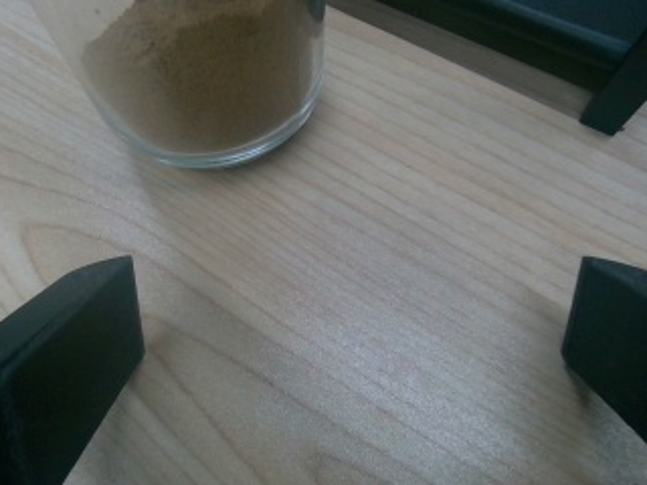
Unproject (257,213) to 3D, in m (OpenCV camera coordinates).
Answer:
(-0.016, -0.007, 0.105)

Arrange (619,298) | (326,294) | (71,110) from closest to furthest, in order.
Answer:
1. (619,298)
2. (326,294)
3. (71,110)

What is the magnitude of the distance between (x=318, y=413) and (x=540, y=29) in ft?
0.35

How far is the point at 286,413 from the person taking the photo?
0.282 feet

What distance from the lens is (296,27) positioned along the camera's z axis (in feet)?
0.26

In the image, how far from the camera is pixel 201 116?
0.275 feet

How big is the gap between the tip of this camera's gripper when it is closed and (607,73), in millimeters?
83

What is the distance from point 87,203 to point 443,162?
8.8 cm

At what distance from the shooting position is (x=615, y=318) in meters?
0.07

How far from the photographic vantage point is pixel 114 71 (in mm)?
75

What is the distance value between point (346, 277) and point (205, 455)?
0.05 m

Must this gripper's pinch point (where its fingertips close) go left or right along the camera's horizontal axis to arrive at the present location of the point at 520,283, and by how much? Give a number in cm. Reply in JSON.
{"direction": "right", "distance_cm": 3.8}

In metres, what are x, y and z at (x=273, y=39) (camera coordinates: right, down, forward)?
(-0.009, -0.036, 0.077)

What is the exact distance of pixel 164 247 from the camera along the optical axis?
101 millimetres

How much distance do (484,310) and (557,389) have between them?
0.067 ft

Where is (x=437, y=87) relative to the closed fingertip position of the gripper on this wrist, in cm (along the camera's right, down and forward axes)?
(2.5, -4.9, 0.9)

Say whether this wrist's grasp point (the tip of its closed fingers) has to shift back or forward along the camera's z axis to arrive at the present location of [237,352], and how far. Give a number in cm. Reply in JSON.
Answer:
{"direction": "back", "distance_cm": 2.2}

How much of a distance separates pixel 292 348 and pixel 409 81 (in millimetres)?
80

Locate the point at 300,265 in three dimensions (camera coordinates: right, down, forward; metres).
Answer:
(-0.005, 0.005, 0.099)

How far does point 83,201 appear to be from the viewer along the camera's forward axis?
10.5 centimetres

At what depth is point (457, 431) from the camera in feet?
0.28

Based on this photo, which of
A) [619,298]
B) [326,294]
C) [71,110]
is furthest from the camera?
[71,110]

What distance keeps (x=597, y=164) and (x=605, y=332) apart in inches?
2.25

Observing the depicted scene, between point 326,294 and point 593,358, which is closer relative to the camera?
point 593,358

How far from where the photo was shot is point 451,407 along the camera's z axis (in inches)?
3.43

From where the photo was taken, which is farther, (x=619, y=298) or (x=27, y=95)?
(x=27, y=95)

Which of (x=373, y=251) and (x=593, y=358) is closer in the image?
(x=593, y=358)
